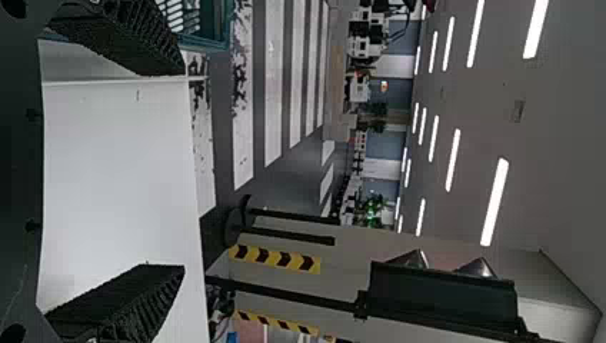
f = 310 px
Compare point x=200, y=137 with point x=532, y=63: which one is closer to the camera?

point x=200, y=137

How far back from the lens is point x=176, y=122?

59 centimeters

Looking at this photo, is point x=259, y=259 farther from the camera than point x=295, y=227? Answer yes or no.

no

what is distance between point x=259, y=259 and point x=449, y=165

516 centimeters

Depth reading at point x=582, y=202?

233 centimeters

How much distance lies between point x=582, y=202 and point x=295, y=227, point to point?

240 centimeters

